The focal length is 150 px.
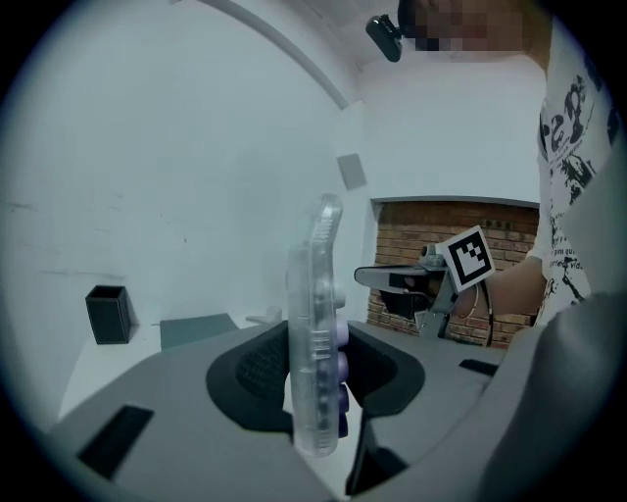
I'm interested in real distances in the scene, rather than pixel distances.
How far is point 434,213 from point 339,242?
731 mm

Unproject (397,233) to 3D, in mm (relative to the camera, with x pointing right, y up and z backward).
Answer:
(630, 121, -1040)

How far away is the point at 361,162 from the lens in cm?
89.4

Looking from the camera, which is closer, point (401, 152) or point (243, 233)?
point (243, 233)

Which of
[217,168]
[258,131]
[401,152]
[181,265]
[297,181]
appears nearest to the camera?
[181,265]

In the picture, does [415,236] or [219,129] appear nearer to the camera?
[219,129]

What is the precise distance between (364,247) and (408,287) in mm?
852

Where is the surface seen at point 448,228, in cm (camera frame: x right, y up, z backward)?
(91.6, 14.3, -80.8)

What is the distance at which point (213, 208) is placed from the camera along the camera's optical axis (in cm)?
43.1

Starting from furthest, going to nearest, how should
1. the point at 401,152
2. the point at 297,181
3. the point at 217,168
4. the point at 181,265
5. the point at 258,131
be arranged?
the point at 401,152 > the point at 297,181 > the point at 258,131 > the point at 217,168 > the point at 181,265

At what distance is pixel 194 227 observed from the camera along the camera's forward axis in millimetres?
393

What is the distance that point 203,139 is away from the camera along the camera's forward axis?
36.3cm

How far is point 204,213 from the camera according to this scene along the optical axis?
0.411 meters

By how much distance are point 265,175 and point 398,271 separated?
60.4 centimetres

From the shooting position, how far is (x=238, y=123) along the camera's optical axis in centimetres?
43.8

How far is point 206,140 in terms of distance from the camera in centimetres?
37.0

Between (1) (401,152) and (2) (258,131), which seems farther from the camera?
(1) (401,152)

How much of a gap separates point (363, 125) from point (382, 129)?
16.2 cm

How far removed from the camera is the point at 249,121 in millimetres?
469

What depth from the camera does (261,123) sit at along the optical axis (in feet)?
1.672

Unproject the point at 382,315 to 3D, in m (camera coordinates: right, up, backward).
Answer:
(0.537, -0.518, -1.054)

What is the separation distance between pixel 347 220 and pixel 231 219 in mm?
785

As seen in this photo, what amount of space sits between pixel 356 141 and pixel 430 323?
1.117m
